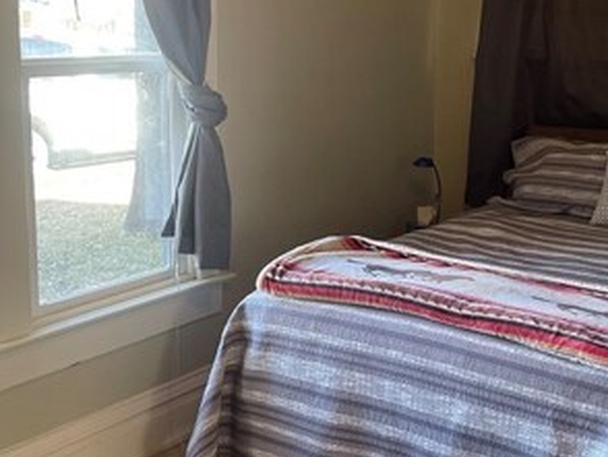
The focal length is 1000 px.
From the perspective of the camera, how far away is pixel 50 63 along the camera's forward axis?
2.76 meters

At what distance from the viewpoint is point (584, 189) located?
11.7ft

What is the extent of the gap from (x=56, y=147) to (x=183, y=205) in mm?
427

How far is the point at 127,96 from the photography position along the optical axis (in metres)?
3.01

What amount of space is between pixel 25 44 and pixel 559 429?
5.49ft

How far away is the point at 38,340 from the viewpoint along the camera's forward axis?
276cm

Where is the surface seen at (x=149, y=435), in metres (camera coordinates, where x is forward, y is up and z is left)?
(3.15, -0.63, 0.47)

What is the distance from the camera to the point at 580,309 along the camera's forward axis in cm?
229

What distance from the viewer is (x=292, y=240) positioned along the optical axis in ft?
11.9

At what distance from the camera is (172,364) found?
3.23m

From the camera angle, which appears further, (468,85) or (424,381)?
(468,85)

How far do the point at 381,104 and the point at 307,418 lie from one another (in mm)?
1767

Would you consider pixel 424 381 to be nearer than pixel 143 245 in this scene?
Yes

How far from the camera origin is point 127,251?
3.10 meters

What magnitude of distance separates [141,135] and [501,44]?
1.67m

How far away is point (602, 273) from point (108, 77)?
5.00 feet

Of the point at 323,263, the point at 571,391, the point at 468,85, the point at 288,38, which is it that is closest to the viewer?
the point at 571,391

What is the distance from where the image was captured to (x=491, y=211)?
12.1ft

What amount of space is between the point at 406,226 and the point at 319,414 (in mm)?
1843

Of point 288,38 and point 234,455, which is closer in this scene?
point 234,455

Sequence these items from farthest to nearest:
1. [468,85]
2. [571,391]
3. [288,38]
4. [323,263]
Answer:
[468,85]
[288,38]
[323,263]
[571,391]

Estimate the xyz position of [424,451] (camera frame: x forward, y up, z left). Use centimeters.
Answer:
(238, -53, -29)

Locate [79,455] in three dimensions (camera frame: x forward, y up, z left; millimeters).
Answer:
(2928, -645, 634)
